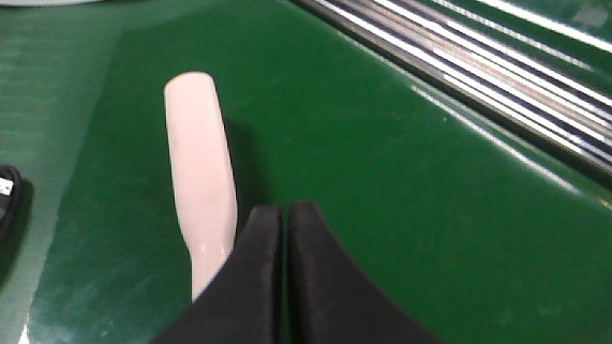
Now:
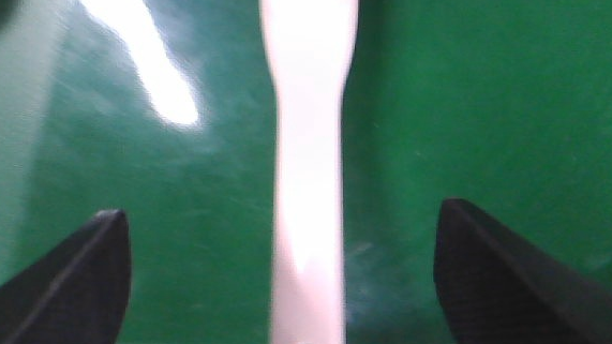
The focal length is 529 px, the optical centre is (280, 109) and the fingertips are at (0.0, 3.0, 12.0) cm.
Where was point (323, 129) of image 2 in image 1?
[220, 258]
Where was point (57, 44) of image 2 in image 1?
[34, 295]
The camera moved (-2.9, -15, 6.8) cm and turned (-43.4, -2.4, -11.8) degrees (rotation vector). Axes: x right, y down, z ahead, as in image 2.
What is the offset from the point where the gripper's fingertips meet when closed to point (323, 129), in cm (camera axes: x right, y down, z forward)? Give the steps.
Match in image 1: (220, 258)
Lens distortion: small
Without the rotation = (220, 258) rotated by (43.4, 2.4, 11.8) degrees = (253, -181)
Disparity in y = -181 − 129 = -310 px
Pixels from centre = -181 − 109 = -290 px
Depth = (focal length × move down − pixels from centre × move ahead) / disparity = (529 × (-15) − (-290) × 6.8) / (-310) = (-7935 − (-1972)) / (-310) = -5963 / (-310) = 19.2 cm
Right of the camera = (x − centre x) × depth / focal length = (323 − 280) × 19.2 / 529 = 1.6 cm
Down from the camera = (y − centre y) × depth / focal length = (129 − 109) × 19.2 / 529 = 0.7 cm
Offset = (right, down, depth) − fingertips = (1.6, 0.7, 19.2) − (0.0, 3.0, 12.0) = (1.6, -2.3, 7.2) cm
Between the fingers? no
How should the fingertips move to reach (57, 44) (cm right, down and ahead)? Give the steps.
Match in image 1: (34, 295)
Lens distortion: small
Without the rotation = (34, 295) rotated by (43.4, 2.4, 11.8) degrees = (56, -181)
Disparity in y = -181 − 44 = -225 px
Pixels from centre = -181 − 109 = -290 px
Depth = (focal length × move down − pixels from centre × move ahead) / disparity = (529 × (-15) − (-290) × 6.8) / (-225) = (-7935 − (-1972)) / (-225) = -5963 / (-225) = 26.5 cm
Right of the camera = (x − centre x) × depth / focal length = (57 − 280) × 26.5 / 529 = -11.2 cm
Down from the camera = (y − centre y) × depth / focal length = (44 − 109) × 26.5 / 529 = -3.3 cm
Offset = (right, down, depth) − fingertips = (-11.2, -3.3, 26.5) − (0.0, 3.0, 12.0) = (-11.2, -6.3, 14.5) cm
Between the fingers? no
